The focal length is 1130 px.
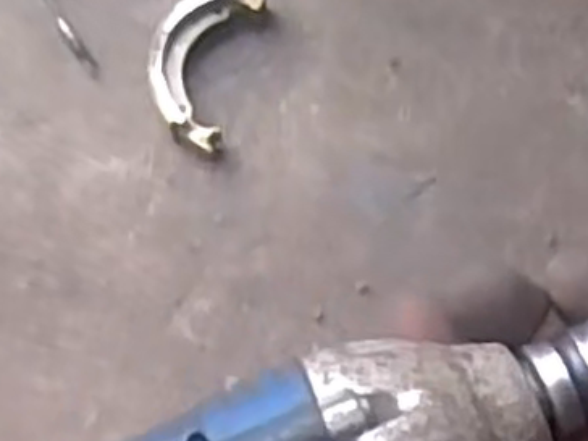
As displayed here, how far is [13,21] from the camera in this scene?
0.481 meters

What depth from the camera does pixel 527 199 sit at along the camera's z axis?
46.2 cm

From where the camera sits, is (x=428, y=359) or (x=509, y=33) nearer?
(x=428, y=359)

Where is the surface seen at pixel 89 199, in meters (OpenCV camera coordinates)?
(-0.083, -0.008, 0.461)

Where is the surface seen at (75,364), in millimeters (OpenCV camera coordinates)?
(-86, 57, 442)

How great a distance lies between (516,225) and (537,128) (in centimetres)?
4.4

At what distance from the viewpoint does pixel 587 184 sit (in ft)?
1.519

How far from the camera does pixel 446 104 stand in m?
0.473

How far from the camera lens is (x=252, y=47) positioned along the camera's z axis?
480mm

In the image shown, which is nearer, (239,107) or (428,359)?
(428,359)

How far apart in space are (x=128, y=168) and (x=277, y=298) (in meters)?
0.082

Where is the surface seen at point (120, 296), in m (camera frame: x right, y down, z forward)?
(-0.069, 0.031, 0.450)

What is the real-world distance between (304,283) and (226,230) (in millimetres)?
39

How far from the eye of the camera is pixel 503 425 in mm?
250

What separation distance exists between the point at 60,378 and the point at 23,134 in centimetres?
10.3

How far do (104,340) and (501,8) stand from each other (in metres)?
0.218

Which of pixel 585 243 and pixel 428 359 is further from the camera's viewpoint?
pixel 585 243

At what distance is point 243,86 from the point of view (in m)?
0.475

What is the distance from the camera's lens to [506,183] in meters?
0.464

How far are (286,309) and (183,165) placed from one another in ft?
0.242

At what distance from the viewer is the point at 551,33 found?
19.07 inches
